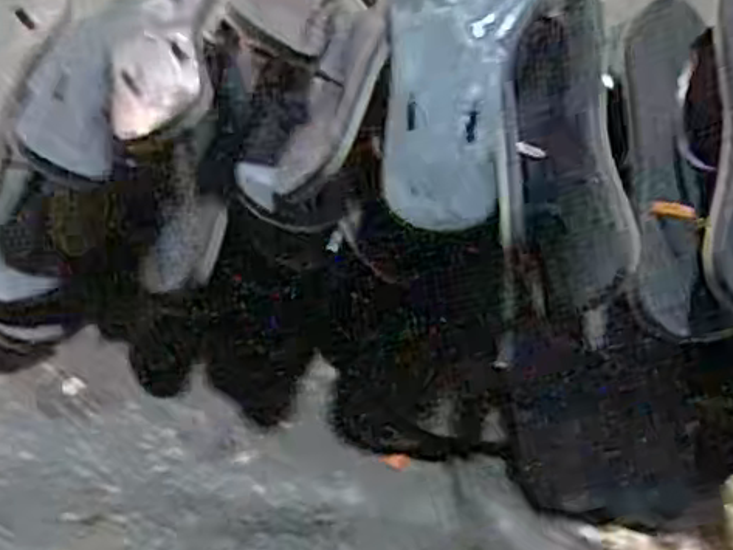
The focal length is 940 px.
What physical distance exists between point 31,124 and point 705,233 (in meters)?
0.471

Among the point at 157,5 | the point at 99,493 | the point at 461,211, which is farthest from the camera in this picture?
the point at 157,5

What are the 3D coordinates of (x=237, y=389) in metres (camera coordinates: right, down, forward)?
(-0.096, 0.086, 0.704)

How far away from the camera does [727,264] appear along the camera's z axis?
0.582 m

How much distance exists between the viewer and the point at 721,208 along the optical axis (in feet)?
1.884

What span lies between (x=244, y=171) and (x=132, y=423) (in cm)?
20.3

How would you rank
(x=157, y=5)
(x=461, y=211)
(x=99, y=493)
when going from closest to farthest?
(x=461, y=211) < (x=99, y=493) < (x=157, y=5)

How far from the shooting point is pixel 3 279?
2.269ft

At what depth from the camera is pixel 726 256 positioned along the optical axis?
0.581m

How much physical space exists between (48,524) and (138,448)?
0.076 meters

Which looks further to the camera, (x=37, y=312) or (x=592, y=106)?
(x=37, y=312)

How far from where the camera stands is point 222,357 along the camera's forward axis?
70.0 cm

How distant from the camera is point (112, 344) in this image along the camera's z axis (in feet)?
2.346

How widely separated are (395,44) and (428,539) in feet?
1.098

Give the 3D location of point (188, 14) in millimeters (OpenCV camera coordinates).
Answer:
(-141, -205, 730)

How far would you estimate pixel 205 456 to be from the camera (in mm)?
656

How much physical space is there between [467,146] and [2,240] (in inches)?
13.86

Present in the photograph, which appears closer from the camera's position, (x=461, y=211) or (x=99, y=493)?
(x=461, y=211)

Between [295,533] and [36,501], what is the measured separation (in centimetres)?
17.7

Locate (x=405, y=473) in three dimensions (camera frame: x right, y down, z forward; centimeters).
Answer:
(2.7, 14.0, 67.4)

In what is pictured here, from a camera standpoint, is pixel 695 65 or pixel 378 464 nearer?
pixel 695 65

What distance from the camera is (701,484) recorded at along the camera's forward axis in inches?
24.36

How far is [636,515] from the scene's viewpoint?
0.639m
